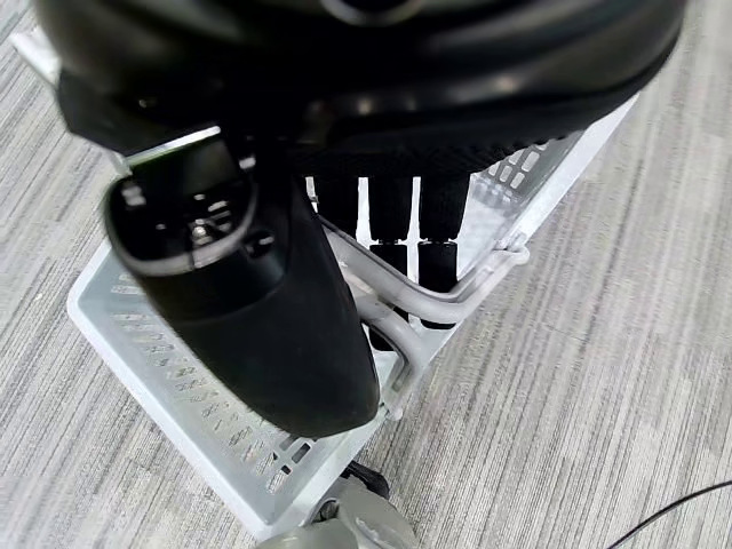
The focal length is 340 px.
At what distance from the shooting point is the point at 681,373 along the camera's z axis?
1.942 ft

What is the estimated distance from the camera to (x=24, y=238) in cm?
67.9

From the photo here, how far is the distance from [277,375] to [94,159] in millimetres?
885

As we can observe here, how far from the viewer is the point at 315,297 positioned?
2.65 inches

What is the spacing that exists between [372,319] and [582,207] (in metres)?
0.698

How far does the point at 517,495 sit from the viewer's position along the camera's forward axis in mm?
557

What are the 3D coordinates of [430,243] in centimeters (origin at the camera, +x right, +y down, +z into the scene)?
(2.6, -1.7, 13.9)

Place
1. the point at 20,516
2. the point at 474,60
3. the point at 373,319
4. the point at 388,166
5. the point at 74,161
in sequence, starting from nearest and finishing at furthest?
the point at 474,60 < the point at 388,166 < the point at 373,319 < the point at 20,516 < the point at 74,161

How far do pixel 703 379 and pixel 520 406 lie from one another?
32.0cm

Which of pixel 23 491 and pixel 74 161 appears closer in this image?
pixel 23 491

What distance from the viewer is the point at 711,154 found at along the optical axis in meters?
0.682

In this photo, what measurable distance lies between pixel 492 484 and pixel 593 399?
22.2cm

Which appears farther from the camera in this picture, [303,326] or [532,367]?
[532,367]

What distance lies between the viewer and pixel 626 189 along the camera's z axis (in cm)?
66.7

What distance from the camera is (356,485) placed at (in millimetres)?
316

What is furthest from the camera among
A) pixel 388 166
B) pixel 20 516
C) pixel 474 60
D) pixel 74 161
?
pixel 74 161

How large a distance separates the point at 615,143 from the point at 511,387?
20.75 inches

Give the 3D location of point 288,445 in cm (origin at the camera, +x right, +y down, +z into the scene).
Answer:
(-6.2, 12.9, 28.1)

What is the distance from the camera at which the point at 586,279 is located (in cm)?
62.9

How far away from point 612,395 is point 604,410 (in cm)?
2.9

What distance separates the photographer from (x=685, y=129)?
695 mm

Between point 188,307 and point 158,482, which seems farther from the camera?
point 158,482

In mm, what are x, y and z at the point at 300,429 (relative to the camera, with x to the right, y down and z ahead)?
(-17, 37, 88)
